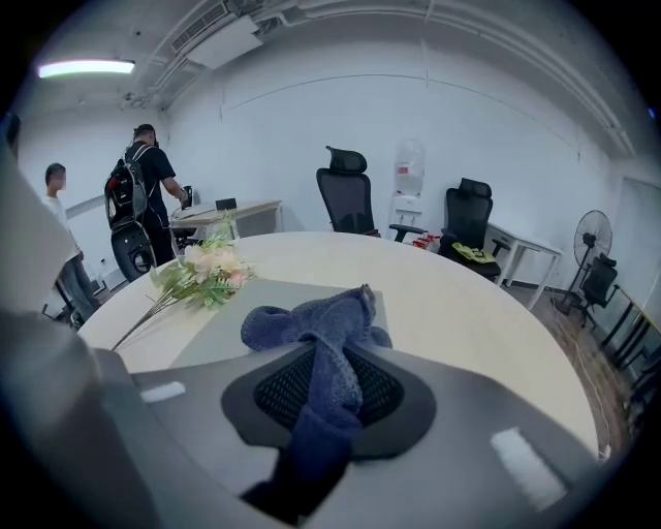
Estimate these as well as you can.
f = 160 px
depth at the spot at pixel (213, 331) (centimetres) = 13.2
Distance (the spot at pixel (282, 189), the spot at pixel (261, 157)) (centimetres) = 51.4
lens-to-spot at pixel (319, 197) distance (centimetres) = 169.2
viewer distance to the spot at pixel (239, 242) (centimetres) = 49.4
